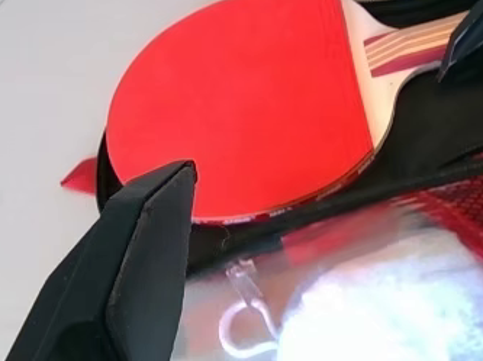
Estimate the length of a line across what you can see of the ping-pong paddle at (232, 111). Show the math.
Real span ≈ 17.5 cm
Opposite edges: (109, 152), (448, 40)
Apparent span = √((448 - 109)² + (152 - 40)²) = 357 px
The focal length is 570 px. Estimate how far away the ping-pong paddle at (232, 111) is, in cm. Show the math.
Depth = focal length × real span / apparent span = 570 × 17.5 / 357 = 27.9 cm
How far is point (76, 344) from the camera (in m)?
0.077
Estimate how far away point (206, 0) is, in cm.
36.2
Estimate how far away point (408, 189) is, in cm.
22.5
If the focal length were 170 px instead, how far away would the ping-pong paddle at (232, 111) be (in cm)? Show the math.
Depth = focal length × real span / apparent span = 170 × 17.5 / 357 = 8.3 cm
